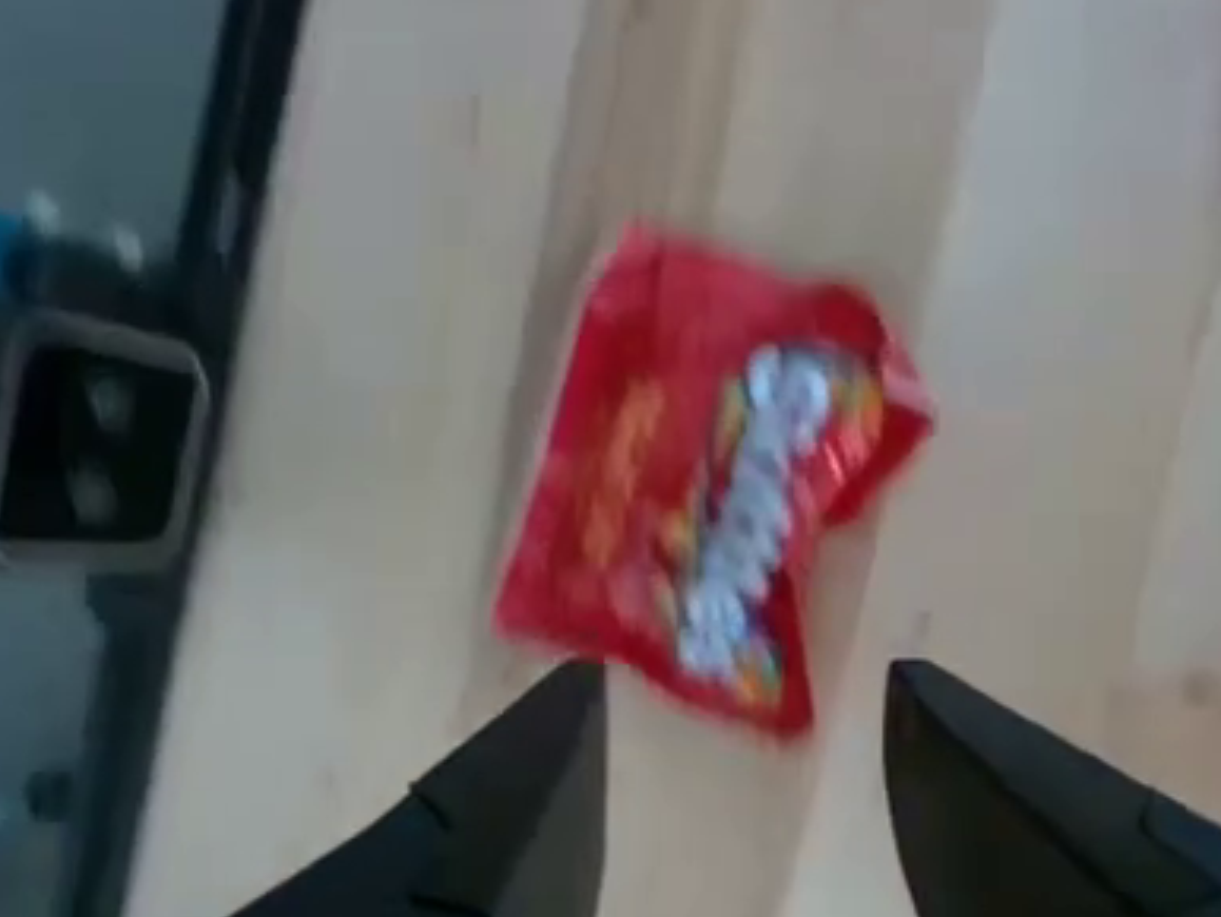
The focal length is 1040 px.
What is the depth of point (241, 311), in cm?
22.0
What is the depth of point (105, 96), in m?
0.229
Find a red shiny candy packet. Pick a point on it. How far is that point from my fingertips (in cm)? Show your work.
Where the fingertips would meet: pixel (776, 719), depth ≈ 10.9 cm
Red shiny candy packet: pixel (738, 412), depth ≈ 18.1 cm
Forward = object depth - fingertip depth = 18.1 - 10.9 = 7.2 cm
Right of the fingertips ≈ 0.0 cm
Down from the fingertips ≈ -4.1 cm
Total distance = √(forward² + right² + down²) = √(7.2² + 0.0² + (-4.1)²) = 8.3 cm
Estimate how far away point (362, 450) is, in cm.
21.3
